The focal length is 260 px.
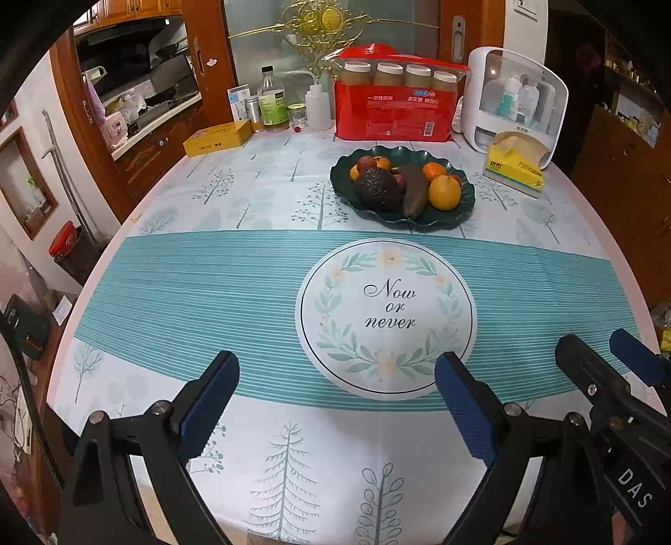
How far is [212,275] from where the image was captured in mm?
315

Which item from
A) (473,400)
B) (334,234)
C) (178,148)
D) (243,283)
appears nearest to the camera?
(473,400)

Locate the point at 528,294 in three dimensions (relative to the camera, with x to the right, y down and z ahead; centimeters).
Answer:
(25.6, 1.3, 27.0)

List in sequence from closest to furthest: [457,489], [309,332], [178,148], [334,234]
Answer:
[457,489] < [309,332] < [334,234] < [178,148]

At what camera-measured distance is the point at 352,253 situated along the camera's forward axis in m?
0.322

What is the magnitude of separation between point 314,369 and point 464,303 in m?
0.182

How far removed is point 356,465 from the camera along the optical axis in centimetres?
18.2

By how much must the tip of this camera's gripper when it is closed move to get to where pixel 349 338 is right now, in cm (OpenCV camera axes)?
(1.6, 2.0, 12.5)

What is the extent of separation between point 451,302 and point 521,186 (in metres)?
0.359

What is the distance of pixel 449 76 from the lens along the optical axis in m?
0.389

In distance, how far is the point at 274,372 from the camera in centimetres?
23.7

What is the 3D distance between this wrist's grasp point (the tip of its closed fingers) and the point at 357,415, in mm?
116

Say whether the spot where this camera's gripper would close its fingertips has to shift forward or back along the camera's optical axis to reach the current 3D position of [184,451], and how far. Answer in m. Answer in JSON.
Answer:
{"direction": "back", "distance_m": 0.073}

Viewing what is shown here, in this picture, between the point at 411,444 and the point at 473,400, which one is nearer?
the point at 473,400

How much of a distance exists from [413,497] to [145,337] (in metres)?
0.348

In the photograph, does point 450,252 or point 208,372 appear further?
point 450,252

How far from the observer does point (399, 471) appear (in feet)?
0.574

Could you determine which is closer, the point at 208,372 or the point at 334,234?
the point at 208,372

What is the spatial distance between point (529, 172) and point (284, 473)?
614 millimetres

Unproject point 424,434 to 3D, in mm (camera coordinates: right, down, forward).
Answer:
(81, 135, 193)

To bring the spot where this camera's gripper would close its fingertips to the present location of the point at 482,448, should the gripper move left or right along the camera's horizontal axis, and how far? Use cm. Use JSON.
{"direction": "right", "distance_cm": 4.7}

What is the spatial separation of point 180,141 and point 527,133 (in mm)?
1899

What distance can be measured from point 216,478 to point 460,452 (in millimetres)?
227

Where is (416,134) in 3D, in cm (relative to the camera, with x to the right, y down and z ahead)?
(19.5, -35.6, 51.7)

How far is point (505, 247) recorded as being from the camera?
1.048ft

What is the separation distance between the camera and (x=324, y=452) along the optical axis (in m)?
0.190

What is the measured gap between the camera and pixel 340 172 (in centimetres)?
40.6
